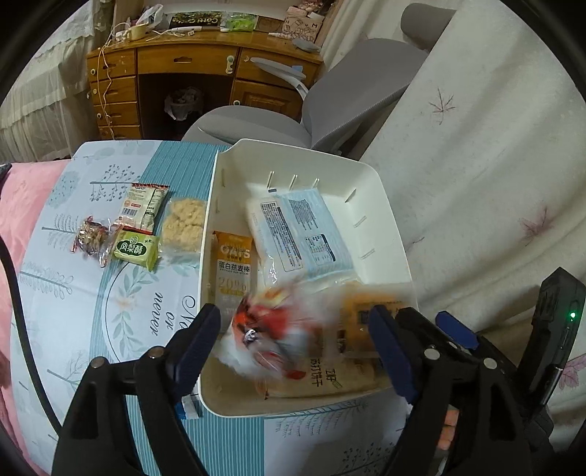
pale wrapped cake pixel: (182, 223)
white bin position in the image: (293, 152)
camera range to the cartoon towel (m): No cartoon towel in this image.
